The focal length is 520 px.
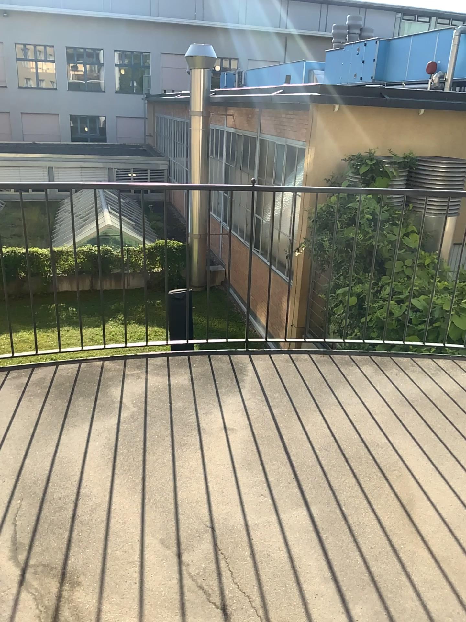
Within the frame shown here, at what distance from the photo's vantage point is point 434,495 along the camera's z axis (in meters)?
2.11

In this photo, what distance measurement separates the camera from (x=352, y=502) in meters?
2.05

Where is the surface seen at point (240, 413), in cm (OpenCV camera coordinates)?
(3, 52, 262)

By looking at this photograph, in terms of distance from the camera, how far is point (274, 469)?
2217mm

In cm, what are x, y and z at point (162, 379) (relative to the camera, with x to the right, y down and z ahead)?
(-40, 39, 291)

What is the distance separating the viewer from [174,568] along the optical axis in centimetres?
172

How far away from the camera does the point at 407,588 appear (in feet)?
5.54

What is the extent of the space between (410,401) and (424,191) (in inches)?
48.5

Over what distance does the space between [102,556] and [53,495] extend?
1.22 feet

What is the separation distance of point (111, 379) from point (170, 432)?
0.61m

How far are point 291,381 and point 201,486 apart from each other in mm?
1014

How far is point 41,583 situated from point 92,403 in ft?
3.46

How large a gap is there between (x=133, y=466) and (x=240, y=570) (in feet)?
2.22

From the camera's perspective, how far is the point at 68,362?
3.02 m

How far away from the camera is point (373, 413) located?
2.64 m

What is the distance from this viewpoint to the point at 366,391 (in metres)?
2.86

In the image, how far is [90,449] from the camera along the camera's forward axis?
227cm

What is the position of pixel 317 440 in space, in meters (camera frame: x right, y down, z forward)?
(0.39, 0.61, 2.42)
